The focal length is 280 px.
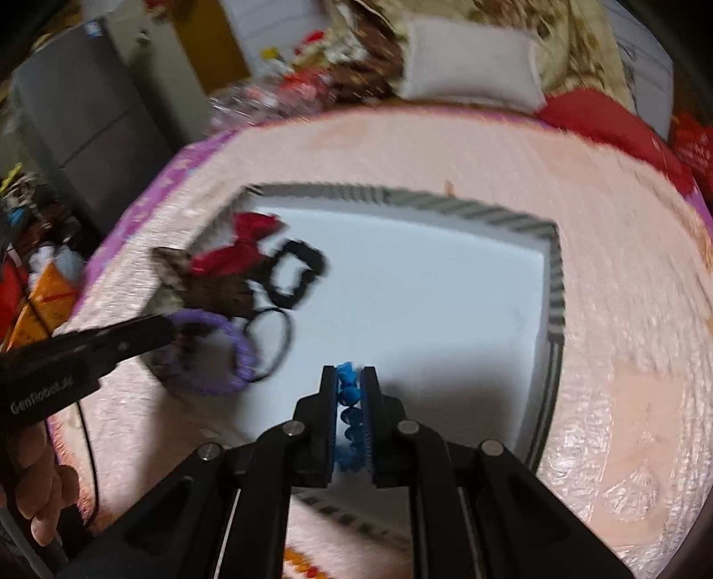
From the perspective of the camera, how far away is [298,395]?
0.564ft

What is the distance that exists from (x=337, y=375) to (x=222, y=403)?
121 millimetres

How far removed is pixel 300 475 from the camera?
64 mm

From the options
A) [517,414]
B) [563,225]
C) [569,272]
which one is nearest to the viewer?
[517,414]

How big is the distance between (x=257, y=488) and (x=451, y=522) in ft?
0.14

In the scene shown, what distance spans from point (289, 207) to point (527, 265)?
246 millimetres

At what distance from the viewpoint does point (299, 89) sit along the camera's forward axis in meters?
0.62

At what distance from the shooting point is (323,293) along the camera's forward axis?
0.700ft

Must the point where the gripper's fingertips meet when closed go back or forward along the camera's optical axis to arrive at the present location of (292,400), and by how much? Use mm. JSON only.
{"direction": "forward", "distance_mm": 42}

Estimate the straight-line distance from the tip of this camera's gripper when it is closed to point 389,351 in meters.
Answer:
0.05

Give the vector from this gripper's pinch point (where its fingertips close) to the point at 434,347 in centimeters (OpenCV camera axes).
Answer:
(5.7, -0.9, 3.8)

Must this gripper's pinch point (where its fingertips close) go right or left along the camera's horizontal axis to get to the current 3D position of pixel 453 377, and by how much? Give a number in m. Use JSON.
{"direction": "right", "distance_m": 0.066}

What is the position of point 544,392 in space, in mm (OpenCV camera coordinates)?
(109, 48, 113)

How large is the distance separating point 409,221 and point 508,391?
0.530 feet

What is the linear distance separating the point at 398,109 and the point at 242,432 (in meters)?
0.57

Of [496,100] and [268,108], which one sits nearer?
[496,100]

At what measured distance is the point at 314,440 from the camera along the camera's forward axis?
74 millimetres

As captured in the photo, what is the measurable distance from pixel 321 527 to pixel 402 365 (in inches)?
4.51

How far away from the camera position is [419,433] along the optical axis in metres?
0.07

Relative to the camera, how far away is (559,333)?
11.8cm

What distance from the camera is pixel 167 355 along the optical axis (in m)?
0.19

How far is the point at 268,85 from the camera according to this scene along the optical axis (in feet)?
2.16

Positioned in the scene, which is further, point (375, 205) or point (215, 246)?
point (215, 246)

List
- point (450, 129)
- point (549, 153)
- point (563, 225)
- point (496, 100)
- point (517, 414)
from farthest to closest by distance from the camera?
point (496, 100) → point (450, 129) → point (549, 153) → point (563, 225) → point (517, 414)

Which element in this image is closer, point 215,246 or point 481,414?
point 481,414

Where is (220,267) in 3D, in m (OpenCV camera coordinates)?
(-0.116, -0.035, 0.235)

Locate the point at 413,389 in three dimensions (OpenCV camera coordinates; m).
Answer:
(0.042, 0.051, 0.156)
